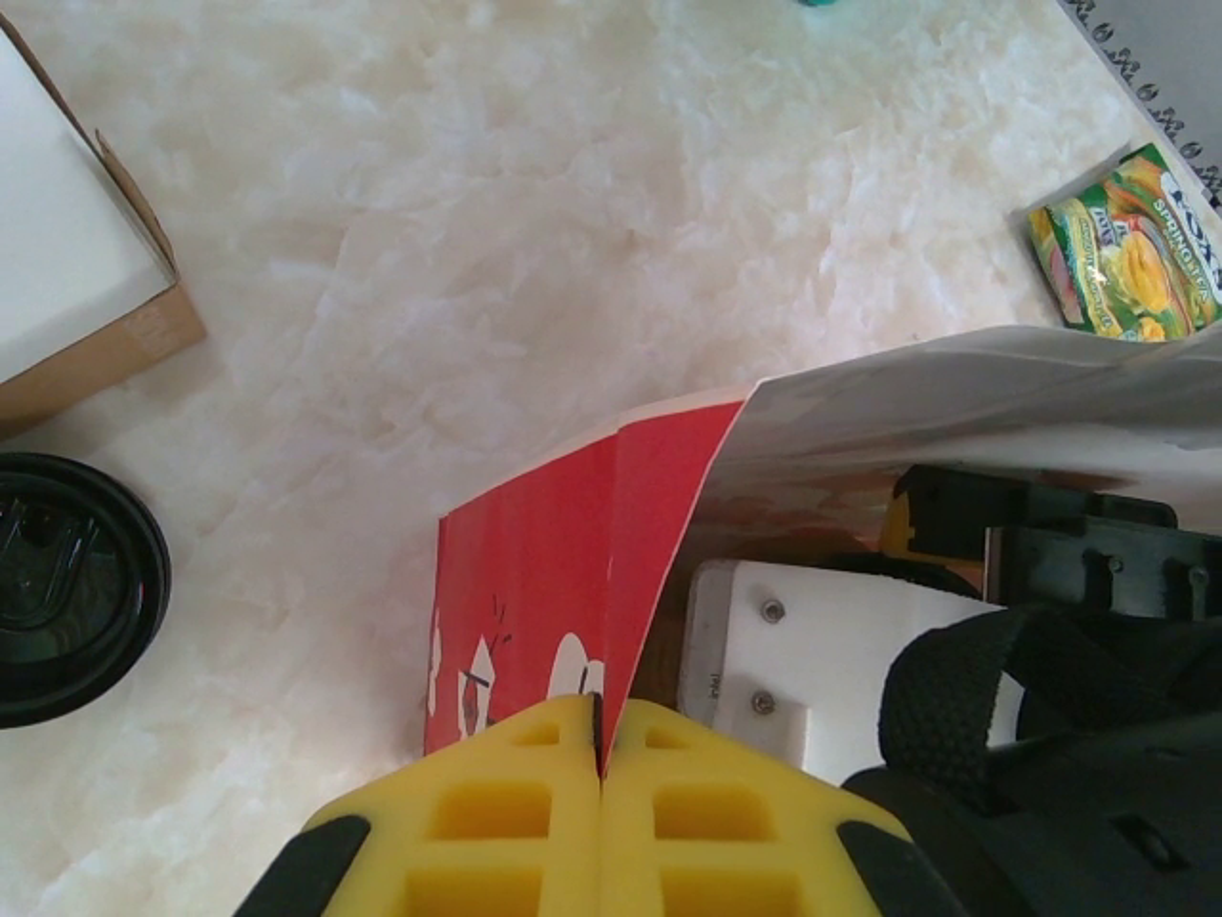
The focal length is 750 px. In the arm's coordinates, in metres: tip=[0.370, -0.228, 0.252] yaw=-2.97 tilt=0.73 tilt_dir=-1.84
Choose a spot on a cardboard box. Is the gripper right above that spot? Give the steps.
Cardboard box: at (77, 287)
Spot straight below the gripper: (402, 647)
Gap right in the image ≈ -0.119 m
Gap up in the image ≈ 0.122 m
Image right, in the arm's axes = (cos(yaw), sin(yaw)) = (cos(-2.97), sin(-2.97)) = (-0.985, -0.171)
Image up, in the arm's axes = (-sin(yaw), cos(yaw)) = (0.171, -0.985)
Move = gap right · image right + gap up · image up = -0.119 · (-0.985, -0.171) + 0.122 · (0.171, -0.985) = (0.138, -0.100) m
Target = tip + move = (0.370, -0.228) + (0.138, -0.100) = (0.508, -0.328) m
Length of the move = √(0.138² + (-0.100)²) = 0.170 m
Lined up (within 0.02 m)? 0.170 ≥ 0.02, so no
